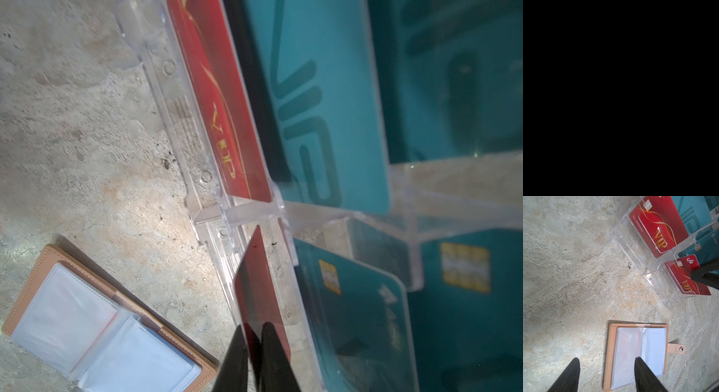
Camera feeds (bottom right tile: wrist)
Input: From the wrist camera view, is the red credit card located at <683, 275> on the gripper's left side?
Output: No.
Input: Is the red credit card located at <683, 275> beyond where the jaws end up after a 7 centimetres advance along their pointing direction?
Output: Yes.
